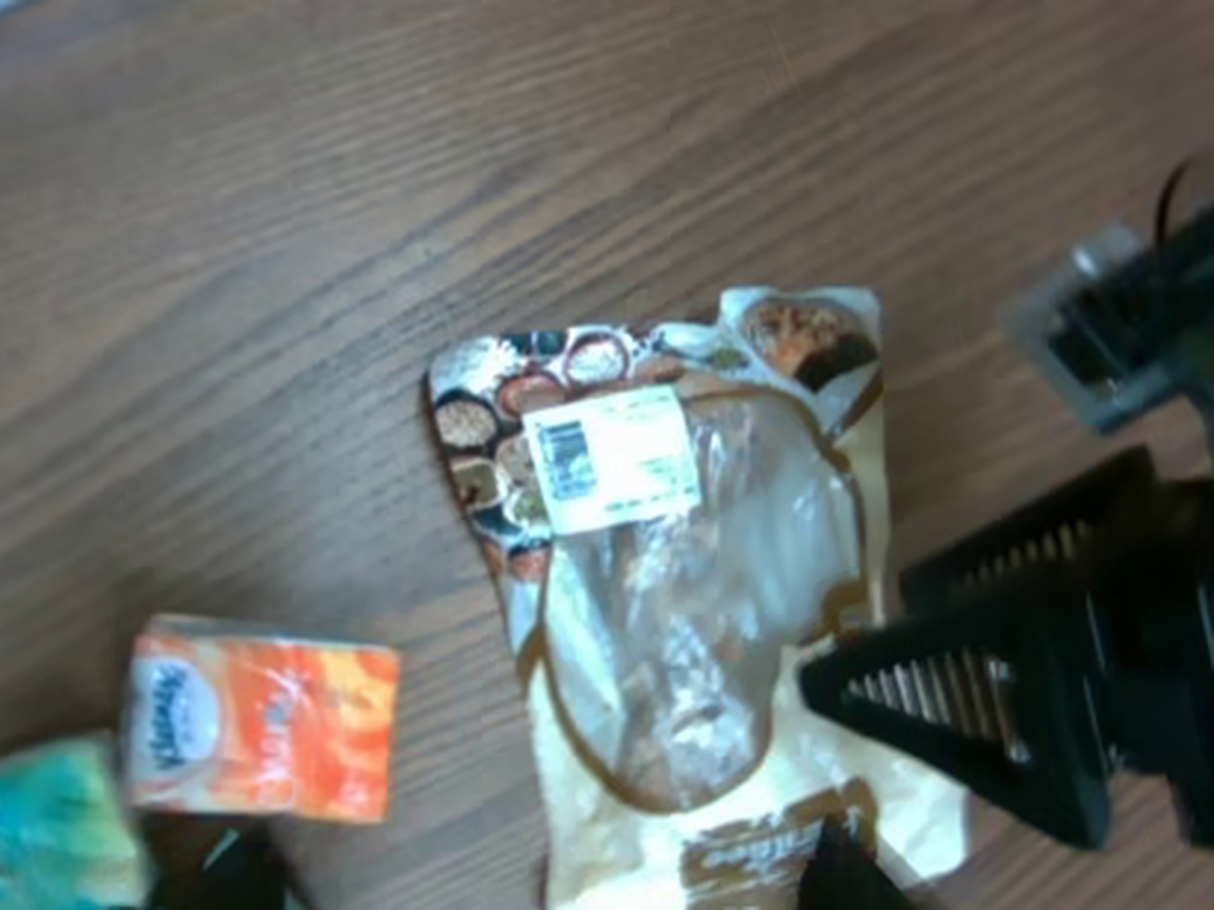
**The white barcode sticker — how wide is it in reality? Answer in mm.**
49mm

